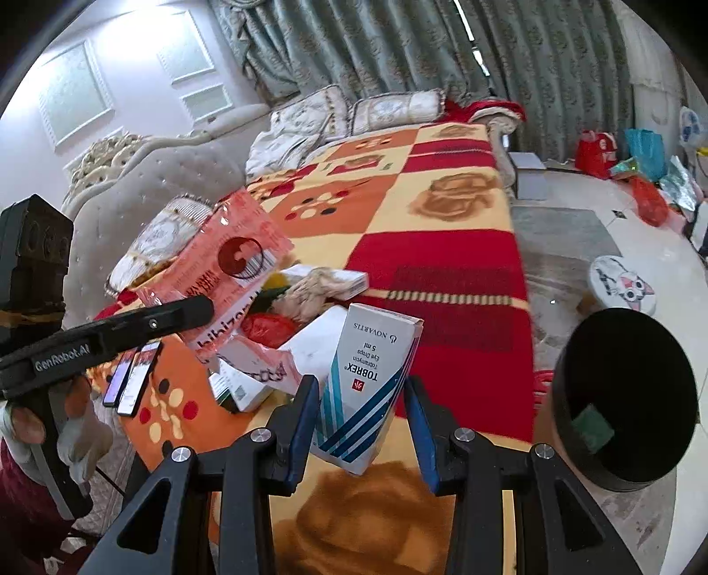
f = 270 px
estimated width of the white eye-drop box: 3 cm
